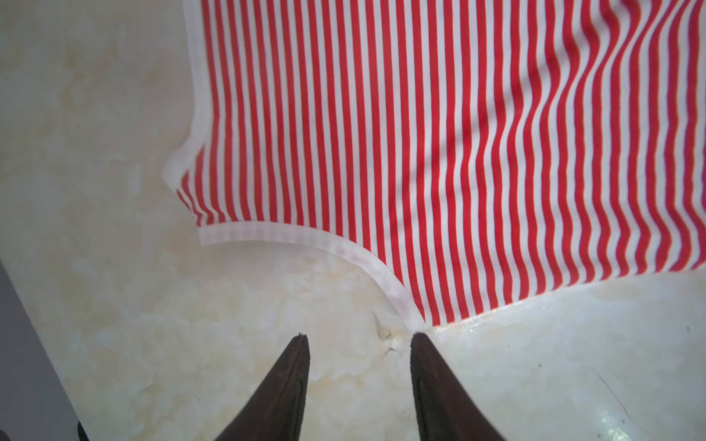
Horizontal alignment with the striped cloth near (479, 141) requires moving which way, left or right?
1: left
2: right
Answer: 2
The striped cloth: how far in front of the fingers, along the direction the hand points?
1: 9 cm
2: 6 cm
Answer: 1
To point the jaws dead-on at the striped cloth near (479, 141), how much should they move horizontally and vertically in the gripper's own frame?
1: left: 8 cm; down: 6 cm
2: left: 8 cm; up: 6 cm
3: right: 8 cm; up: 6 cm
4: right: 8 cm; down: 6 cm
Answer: 3
